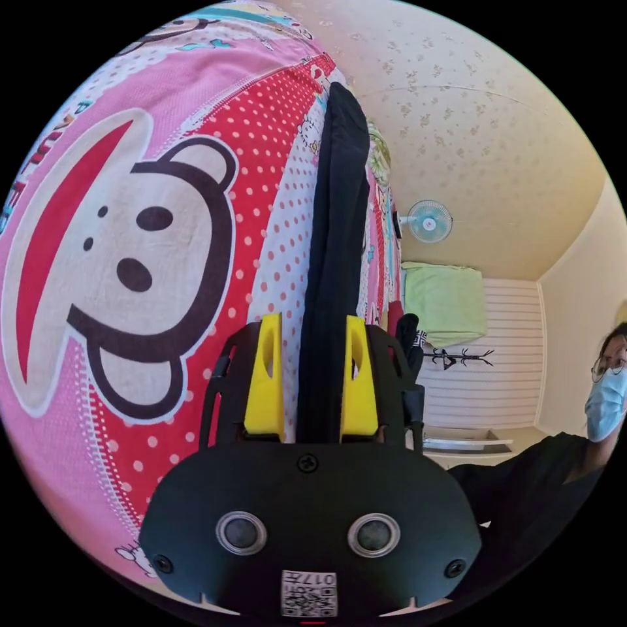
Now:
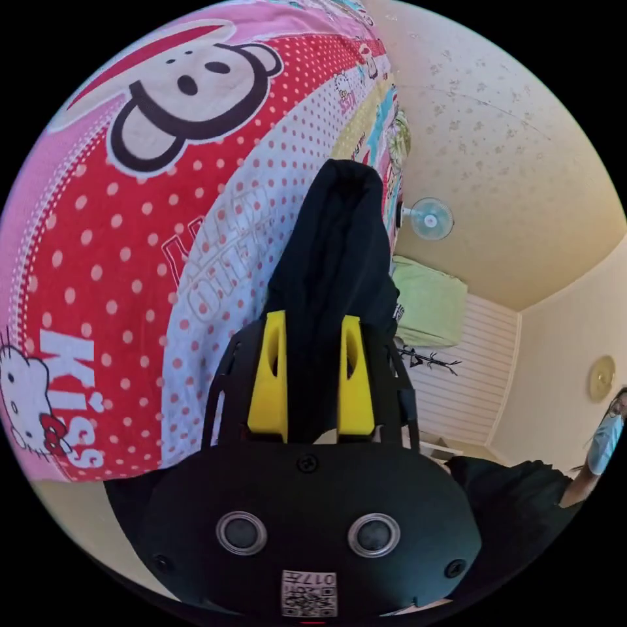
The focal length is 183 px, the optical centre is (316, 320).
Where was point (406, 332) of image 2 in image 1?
[433, 336]
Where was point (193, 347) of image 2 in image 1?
hidden
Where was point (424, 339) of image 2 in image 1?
[452, 337]
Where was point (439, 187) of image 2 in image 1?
[428, 187]
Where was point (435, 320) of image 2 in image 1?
[458, 316]
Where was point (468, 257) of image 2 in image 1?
[474, 245]
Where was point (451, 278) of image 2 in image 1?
[463, 269]
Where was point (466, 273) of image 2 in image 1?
[476, 260]
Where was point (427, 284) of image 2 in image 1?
[441, 282]
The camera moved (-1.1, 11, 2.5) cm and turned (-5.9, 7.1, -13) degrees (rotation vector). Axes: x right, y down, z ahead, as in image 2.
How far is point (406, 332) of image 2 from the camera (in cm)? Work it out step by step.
In image 1: (433, 336)
Lens distortion: too large to triangulate
Estimated depth ≈ 204.1 cm
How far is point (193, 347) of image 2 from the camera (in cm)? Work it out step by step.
In image 1: hidden, so can't triangulate
Estimated depth ≈ 12.0 cm
